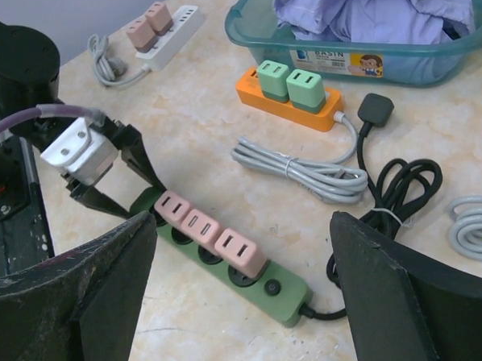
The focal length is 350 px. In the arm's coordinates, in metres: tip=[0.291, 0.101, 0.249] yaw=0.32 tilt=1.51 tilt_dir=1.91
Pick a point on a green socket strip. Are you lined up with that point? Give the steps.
Green socket strip: at (279, 292)
Going straight down, the gripper lands at: (313, 333)
Gap right in the picture ~ -0.026 m
Gap up in the picture ~ 0.033 m
Picture right, in the arm's axes = (cos(yaw), sin(yaw)) = (cos(0.32), sin(0.32)) = (0.949, 0.315)
Picture up, in the arm's axes = (-sin(yaw), cos(yaw)) = (-0.315, 0.949)
Move = gap right * picture right + gap up * picture up = -0.026 * (0.949, 0.315) + 0.033 * (-0.315, 0.949) = (-0.035, 0.023) m
New position = tip + move = (0.291, 0.101) + (-0.035, 0.023) = (0.256, 0.124) m
Length of the move = sqrt((-0.035)**2 + 0.023**2) = 0.042 m
Lined up (within 0.02 m)? 0.042 >= 0.02, so no
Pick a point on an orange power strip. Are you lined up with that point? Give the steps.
Orange power strip: at (319, 120)
Going straight down, the gripper lands at: (313, 333)
Gap right in the picture ~ 0.036 m
Gap up in the picture ~ 0.246 m
Picture right, in the arm's axes = (cos(yaw), sin(yaw)) = (cos(0.32), sin(0.32)) = (0.949, 0.315)
Picture up, in the arm's axes = (-sin(yaw), cos(yaw)) = (-0.315, 0.949)
Move = gap right * picture right + gap up * picture up = 0.036 * (0.949, 0.315) + 0.246 * (-0.315, 0.949) = (-0.043, 0.245) m
New position = tip + move = (0.291, 0.101) + (-0.043, 0.245) = (0.248, 0.346) m
Length of the move = sqrt((-0.043)**2 + 0.245**2) = 0.249 m
Lined up (within 0.02 m)? 0.249 >= 0.02, so no
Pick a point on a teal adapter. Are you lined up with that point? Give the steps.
Teal adapter: at (305, 89)
Going straight down, the gripper lands at: (313, 333)
Gap right in the picture ~ 0.026 m (as if seen from straight overhead; perspective puts the point's pixel left of the landing spot)
Gap up in the picture ~ 0.253 m
Picture right, in the arm's axes = (cos(yaw), sin(yaw)) = (cos(0.32), sin(0.32)) = (0.949, 0.315)
Picture up, in the arm's axes = (-sin(yaw), cos(yaw)) = (-0.315, 0.949)
Move = gap right * picture right + gap up * picture up = 0.026 * (0.949, 0.315) + 0.253 * (-0.315, 0.949) = (-0.055, 0.248) m
New position = tip + move = (0.291, 0.101) + (-0.055, 0.248) = (0.236, 0.349) m
Length of the move = sqrt((-0.055)**2 + 0.248**2) = 0.254 m
Lined up (within 0.02 m)? 0.254 >= 0.02, so no
